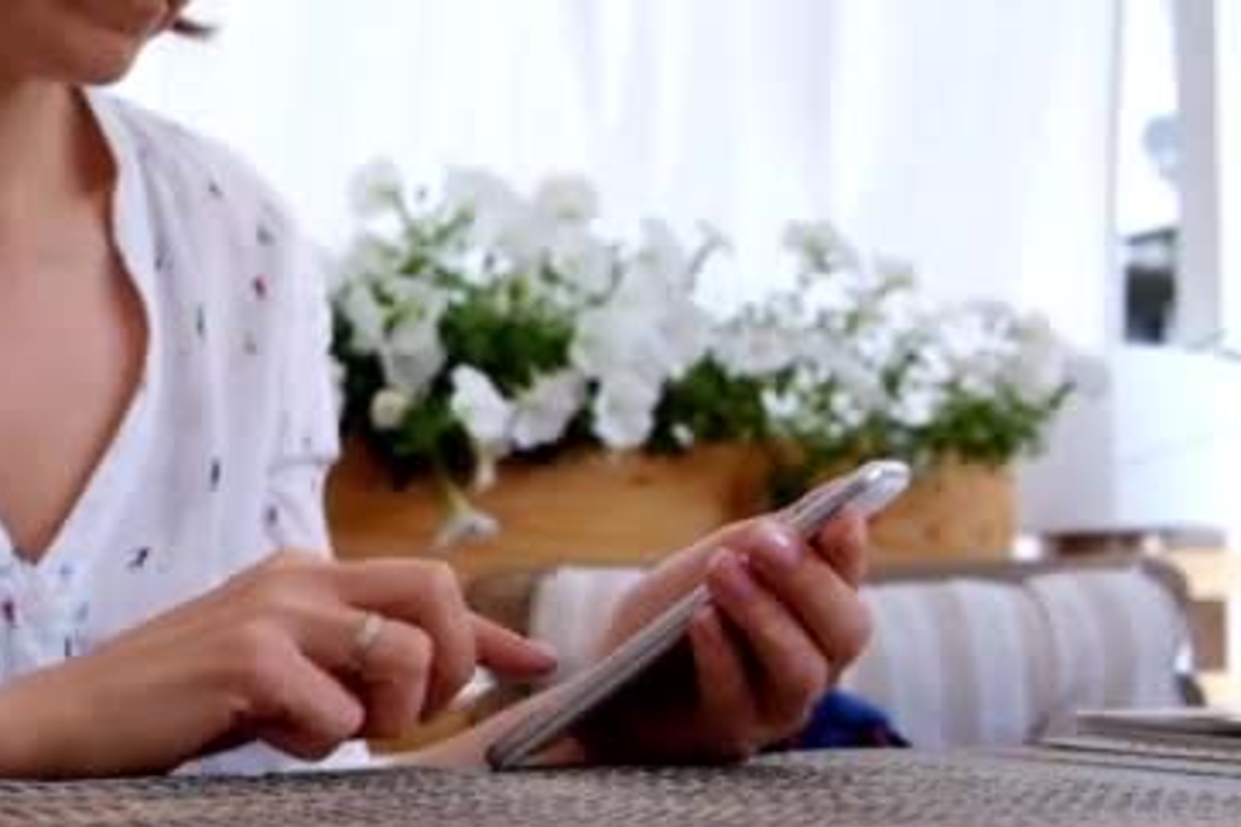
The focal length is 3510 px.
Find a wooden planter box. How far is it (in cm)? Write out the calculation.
Location: (647, 514)
Opposite edges: (333, 514), (1010, 507)
Size in pixels = √((1010 − 333)² + (514 − 507)²) = 677 px
Real size ≈ 37.6 cm
Depth = focal length × real size / size in pixels = 3510 × 37.6 / 677 = 194.9 cm
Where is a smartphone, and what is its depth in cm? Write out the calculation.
Location: (682, 616)
Opposite edges: (490, 763), (900, 463)
Size in pixels = √((900 − 490)² + (763 − 463)²) = 508 px
Real size ≈ 16.1 cm
Depth = focal length × real size / size in pixels = 3510 × 16.1 / 508 = 111.2 cm
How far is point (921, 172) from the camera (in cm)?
235.2
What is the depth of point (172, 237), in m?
1.468
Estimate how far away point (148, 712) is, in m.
1.123
